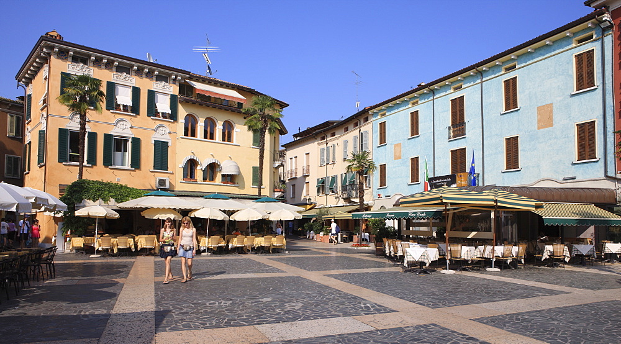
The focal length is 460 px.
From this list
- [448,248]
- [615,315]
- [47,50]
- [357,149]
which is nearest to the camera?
[615,315]

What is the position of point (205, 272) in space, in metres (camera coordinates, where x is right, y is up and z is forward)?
(-3.22, -3.07, 14.21)

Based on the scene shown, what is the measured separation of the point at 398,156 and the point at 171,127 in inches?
591

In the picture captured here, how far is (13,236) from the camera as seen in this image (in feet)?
83.6

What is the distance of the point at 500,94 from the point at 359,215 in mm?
10112

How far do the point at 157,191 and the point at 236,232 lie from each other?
14.9 feet

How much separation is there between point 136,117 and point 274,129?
877 cm

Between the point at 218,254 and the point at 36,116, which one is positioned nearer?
the point at 218,254

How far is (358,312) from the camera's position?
8266 mm

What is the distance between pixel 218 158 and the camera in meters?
30.8

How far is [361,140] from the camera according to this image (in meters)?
36.4

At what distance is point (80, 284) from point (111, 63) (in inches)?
739

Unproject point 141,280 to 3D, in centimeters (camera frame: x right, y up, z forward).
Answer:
(-440, -282, 1209)

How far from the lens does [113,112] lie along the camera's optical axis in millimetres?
26688

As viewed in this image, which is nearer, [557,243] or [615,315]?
[615,315]

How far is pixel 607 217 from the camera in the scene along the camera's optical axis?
17156 mm

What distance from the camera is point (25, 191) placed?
12.3 meters

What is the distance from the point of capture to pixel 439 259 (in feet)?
58.2

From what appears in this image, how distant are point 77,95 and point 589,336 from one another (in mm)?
22972

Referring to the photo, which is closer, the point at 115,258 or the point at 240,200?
the point at 115,258

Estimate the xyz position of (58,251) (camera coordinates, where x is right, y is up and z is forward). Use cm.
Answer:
(-1226, -386, 2261)

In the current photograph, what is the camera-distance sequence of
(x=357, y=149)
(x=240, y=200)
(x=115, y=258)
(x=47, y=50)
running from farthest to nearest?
(x=357, y=149) > (x=240, y=200) > (x=47, y=50) > (x=115, y=258)

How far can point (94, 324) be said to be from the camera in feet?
23.3
